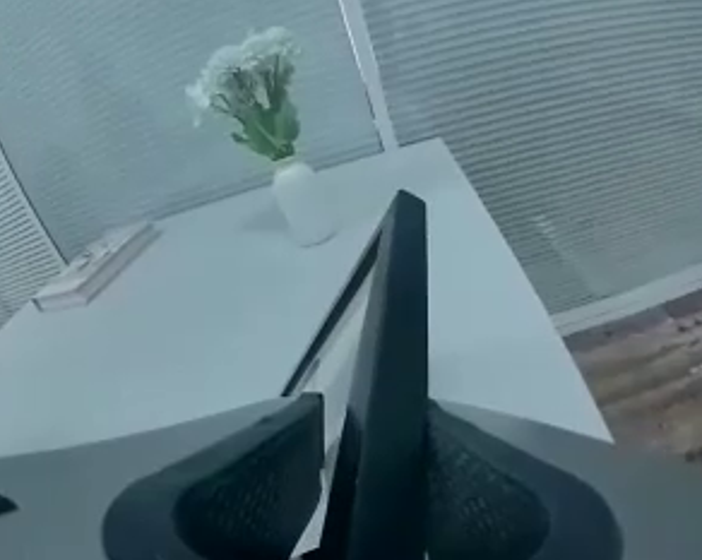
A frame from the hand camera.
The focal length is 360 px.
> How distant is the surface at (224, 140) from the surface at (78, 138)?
424 millimetres
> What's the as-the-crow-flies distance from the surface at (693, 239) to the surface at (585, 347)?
494 millimetres
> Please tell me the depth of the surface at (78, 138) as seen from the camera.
775 millimetres
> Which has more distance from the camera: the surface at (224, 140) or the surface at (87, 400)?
the surface at (224, 140)
